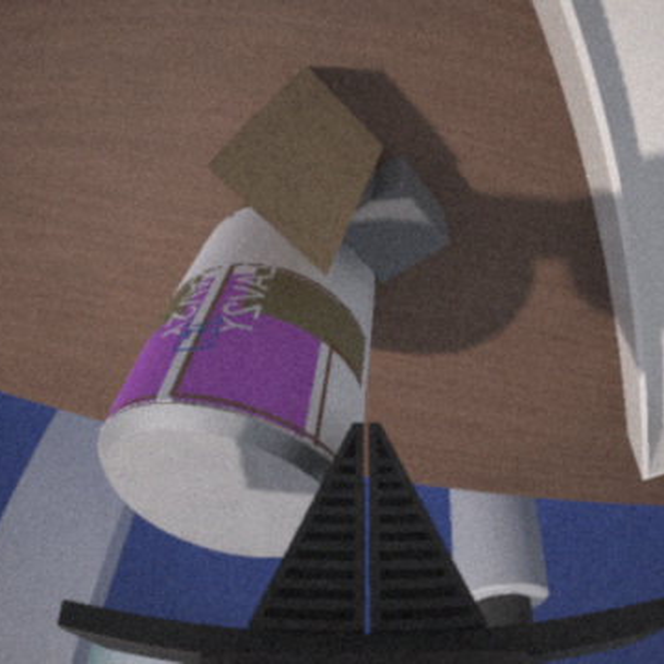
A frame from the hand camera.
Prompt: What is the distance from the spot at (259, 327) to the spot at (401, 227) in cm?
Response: 6.1

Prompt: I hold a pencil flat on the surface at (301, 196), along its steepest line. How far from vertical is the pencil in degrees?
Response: 13

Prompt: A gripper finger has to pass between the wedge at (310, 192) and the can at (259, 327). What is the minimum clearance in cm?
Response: 1.7

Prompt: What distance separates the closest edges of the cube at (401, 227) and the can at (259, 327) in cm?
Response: 0.5

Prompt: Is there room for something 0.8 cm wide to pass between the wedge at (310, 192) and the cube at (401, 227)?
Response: No

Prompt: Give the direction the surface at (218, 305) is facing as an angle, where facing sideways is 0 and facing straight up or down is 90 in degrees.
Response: 0

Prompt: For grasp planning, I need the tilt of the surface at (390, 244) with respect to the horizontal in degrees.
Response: 0

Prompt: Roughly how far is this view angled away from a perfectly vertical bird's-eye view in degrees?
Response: 41

